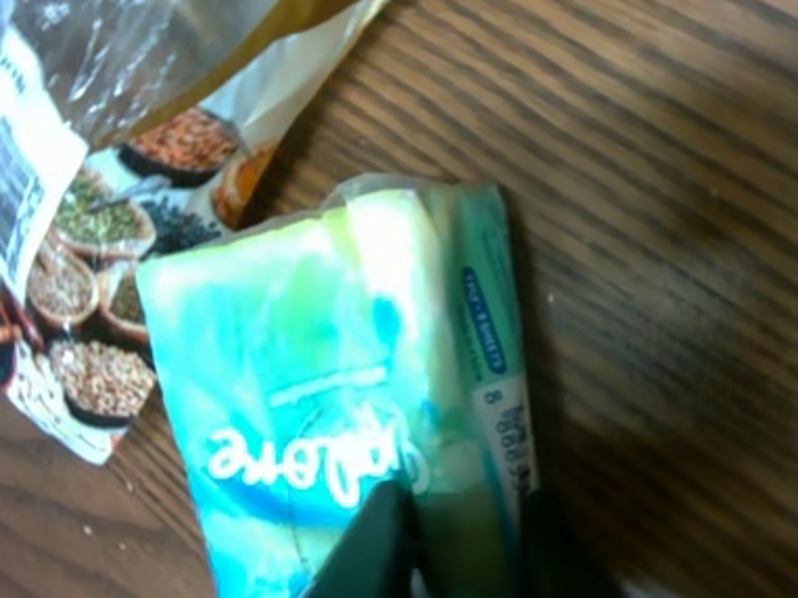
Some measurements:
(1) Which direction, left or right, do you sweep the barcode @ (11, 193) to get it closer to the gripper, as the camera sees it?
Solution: right
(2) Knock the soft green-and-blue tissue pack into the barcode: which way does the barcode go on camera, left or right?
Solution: left
